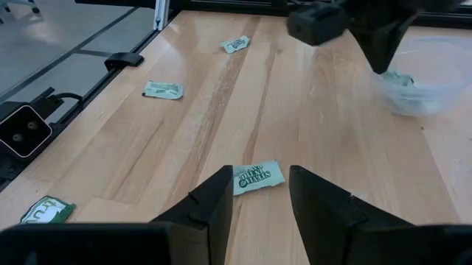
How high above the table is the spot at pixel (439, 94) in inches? about 1.3 inches
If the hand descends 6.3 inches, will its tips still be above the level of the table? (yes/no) no
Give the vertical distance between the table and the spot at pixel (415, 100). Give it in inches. about 1.0 inches
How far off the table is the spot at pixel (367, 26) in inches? about 4.2 inches
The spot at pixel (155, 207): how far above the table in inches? about 0.0 inches
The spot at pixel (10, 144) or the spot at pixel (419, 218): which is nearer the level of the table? the spot at pixel (419, 218)
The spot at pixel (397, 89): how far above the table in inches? about 1.2 inches
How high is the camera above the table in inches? about 8.0 inches
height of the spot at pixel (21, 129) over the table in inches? about 1.3 inches
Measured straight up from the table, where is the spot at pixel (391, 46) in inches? about 3.1 inches
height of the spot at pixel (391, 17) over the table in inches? about 4.4 inches
